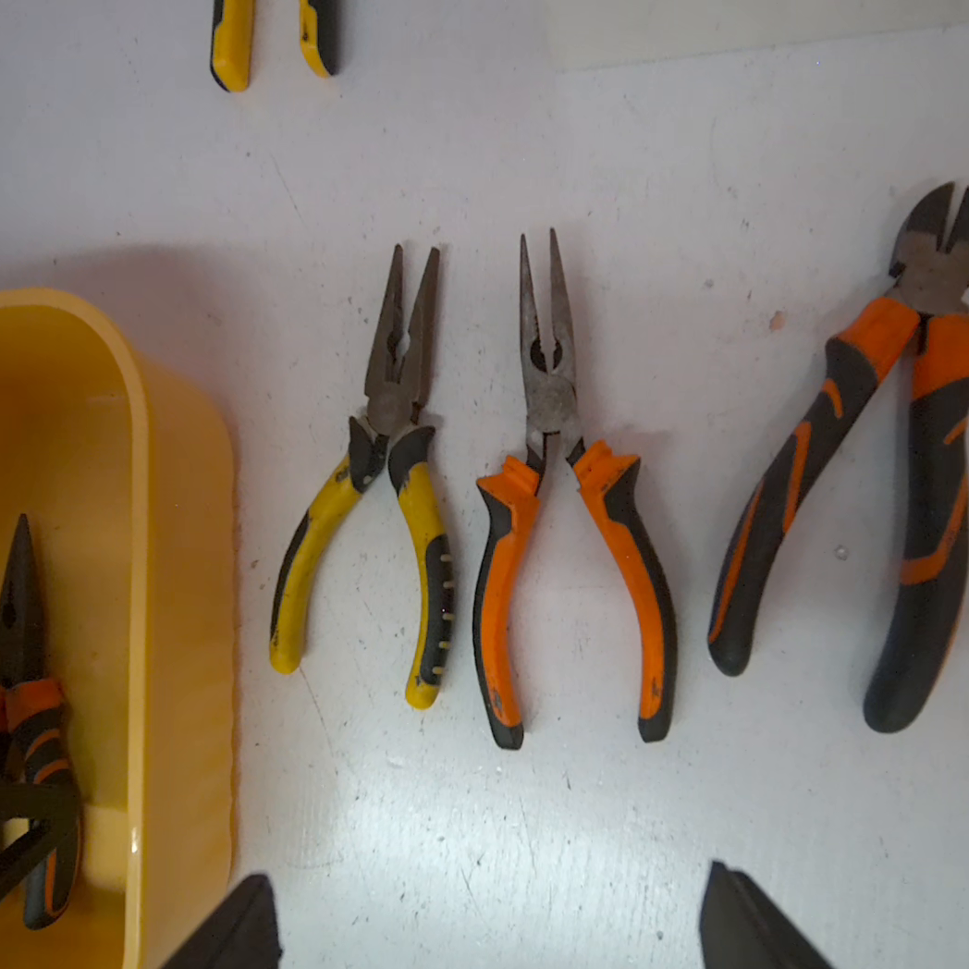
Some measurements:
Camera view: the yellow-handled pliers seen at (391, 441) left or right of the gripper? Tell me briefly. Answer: left
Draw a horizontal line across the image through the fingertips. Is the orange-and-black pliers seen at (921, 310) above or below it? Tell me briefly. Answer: In the image, the orange-and-black pliers seen at (921, 310) is above the fingertips.
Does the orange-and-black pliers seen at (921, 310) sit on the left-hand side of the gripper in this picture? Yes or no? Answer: No.
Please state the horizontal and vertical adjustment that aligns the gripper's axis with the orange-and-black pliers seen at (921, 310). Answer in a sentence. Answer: The gripper should go 0.129 metres to the right and 0.065 metres up.
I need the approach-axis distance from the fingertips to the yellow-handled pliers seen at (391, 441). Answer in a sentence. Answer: I'd say 0.167 metres.
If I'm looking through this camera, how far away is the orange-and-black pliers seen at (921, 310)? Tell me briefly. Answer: 0.195 metres from the camera.
